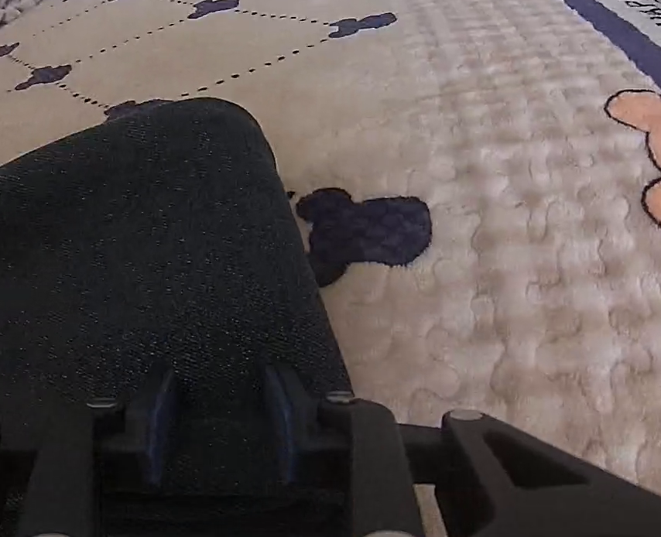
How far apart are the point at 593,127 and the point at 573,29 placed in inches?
6.27

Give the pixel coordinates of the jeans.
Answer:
(104, 259)

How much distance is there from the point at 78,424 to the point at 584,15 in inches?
17.68

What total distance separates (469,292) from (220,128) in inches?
4.08

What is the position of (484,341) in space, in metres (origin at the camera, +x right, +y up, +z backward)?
(0.051, -0.024, -0.183)

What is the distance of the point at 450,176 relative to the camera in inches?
9.92

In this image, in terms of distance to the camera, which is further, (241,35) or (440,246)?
(241,35)

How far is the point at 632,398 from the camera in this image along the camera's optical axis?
15.5cm

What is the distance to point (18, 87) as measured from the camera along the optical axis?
0.490 m

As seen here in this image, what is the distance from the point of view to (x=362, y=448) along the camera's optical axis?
81 mm

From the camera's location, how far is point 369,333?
0.193m

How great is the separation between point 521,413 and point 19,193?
17.7 centimetres

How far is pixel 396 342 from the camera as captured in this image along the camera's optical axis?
0.189 m

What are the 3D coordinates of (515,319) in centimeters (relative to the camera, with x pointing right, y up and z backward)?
(6.3, -1.7, -18.7)

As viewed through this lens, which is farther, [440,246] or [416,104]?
[416,104]

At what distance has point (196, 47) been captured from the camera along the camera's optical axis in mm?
475

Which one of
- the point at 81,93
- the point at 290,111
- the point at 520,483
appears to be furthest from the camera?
the point at 81,93

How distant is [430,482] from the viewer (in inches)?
3.55
